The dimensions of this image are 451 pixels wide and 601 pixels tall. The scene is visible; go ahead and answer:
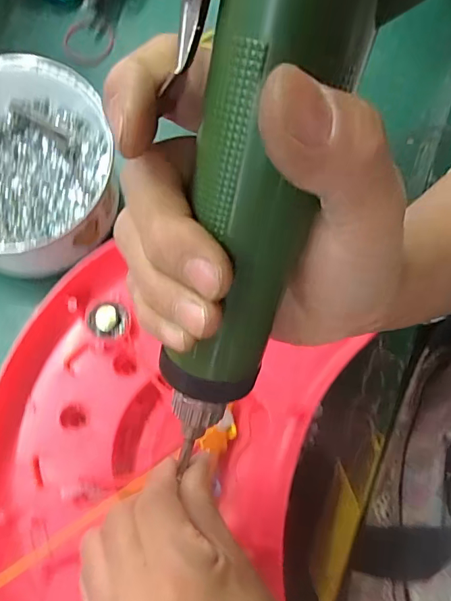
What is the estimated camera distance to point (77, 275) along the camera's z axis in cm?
30.2

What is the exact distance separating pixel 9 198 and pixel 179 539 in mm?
306

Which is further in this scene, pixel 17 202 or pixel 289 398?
pixel 17 202

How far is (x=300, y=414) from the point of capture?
281 mm

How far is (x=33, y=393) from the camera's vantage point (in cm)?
29.6

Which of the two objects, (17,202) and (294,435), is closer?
(294,435)

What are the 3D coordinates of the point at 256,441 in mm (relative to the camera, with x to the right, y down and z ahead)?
(20, 97, 284)

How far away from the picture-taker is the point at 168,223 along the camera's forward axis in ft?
0.446

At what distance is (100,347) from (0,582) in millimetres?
156

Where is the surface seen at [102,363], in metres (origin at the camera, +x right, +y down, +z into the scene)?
(-0.085, 0.046, 0.294)

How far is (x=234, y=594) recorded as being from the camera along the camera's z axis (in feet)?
0.502

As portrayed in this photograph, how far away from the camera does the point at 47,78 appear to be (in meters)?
0.351

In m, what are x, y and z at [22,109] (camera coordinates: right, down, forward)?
(-0.158, -0.140, 0.372)

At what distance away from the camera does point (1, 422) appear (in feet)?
0.913

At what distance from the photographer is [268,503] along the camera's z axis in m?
0.263

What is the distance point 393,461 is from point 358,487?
3.1 centimetres

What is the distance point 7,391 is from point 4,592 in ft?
0.421

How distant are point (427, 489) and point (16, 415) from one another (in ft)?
0.906

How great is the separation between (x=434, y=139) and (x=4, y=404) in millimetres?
405

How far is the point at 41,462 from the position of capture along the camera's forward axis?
0.270 m

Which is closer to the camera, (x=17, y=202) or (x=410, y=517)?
(x=410, y=517)
